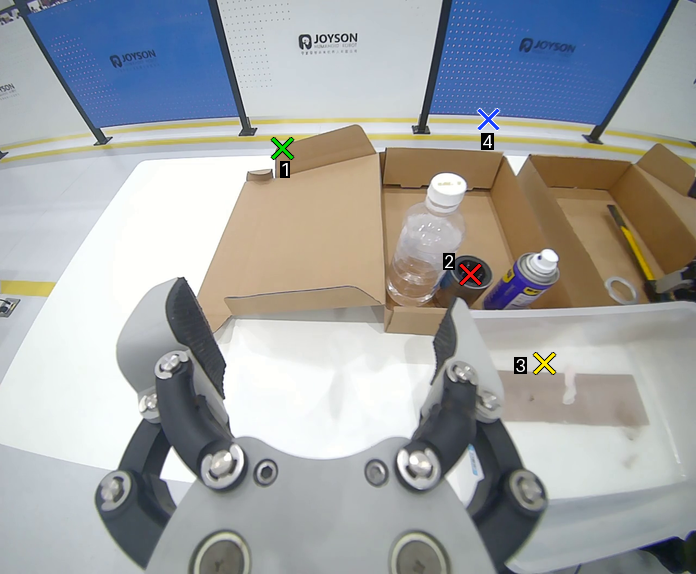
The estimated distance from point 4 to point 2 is 246.9 centimeters.
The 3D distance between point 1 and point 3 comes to 52.8 centimeters.
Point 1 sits 47.7 centimeters from the camera.
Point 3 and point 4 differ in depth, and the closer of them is point 3.
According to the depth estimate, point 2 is 32.2 centimeters from the camera.
